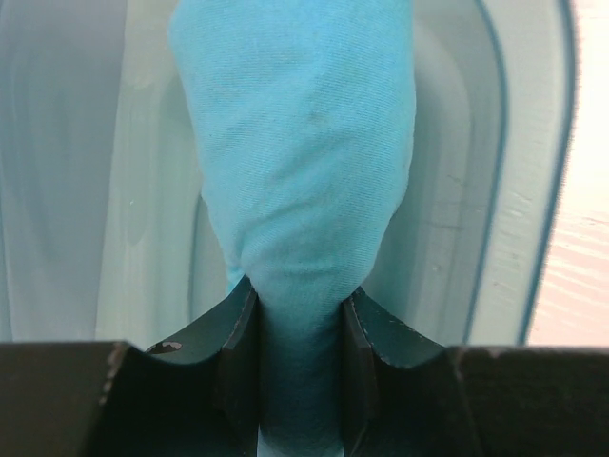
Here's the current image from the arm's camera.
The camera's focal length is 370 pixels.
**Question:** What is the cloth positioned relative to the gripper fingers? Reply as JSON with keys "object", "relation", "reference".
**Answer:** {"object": "cloth", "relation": "between", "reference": "gripper fingers"}

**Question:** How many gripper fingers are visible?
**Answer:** Two fingers

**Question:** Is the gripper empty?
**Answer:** No, it isn't

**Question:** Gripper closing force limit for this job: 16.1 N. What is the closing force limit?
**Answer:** The closing force limit is 16.1 N.

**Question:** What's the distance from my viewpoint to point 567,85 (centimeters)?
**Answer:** 13.6

